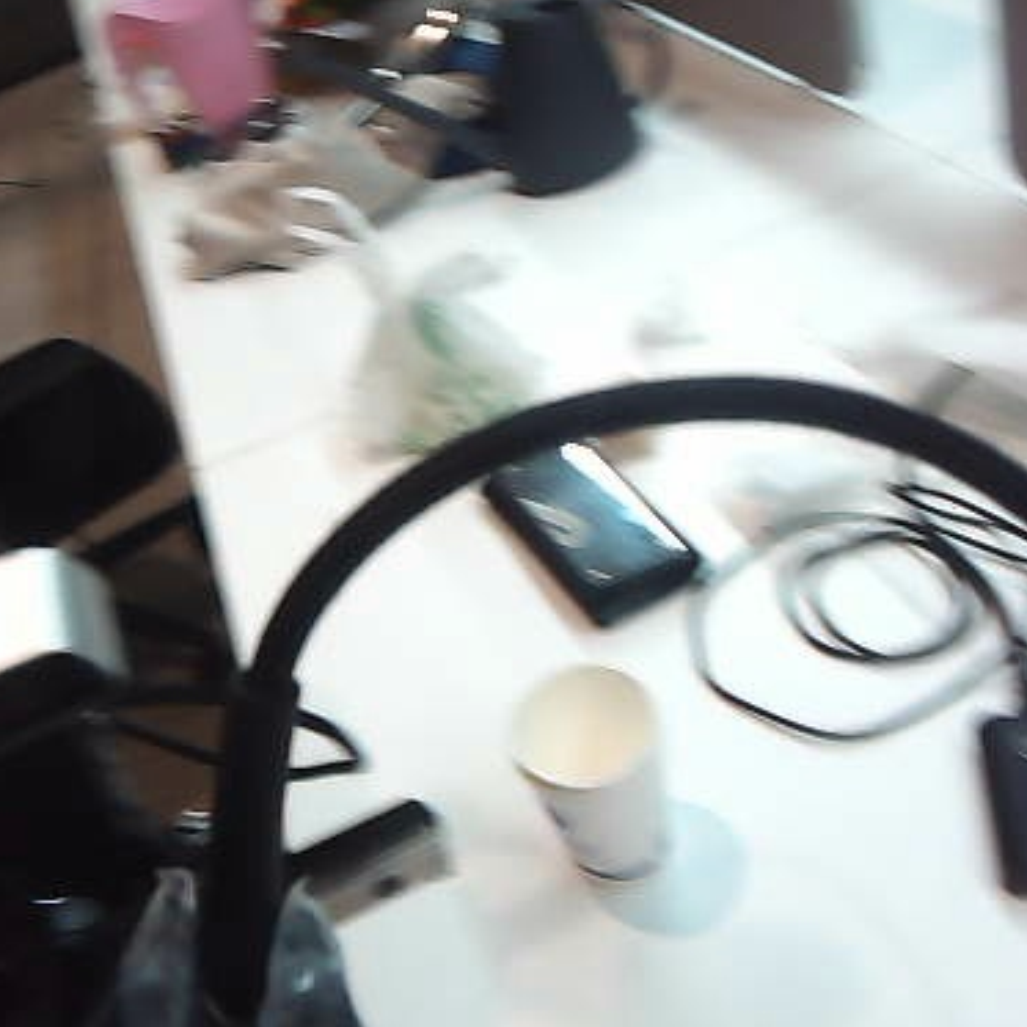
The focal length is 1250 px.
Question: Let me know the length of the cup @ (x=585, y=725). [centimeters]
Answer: 10.3 cm

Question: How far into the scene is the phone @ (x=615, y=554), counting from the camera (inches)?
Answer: 31.0 in

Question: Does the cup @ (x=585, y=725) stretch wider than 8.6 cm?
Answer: No

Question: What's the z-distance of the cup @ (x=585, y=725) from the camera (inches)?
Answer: 24.4 in

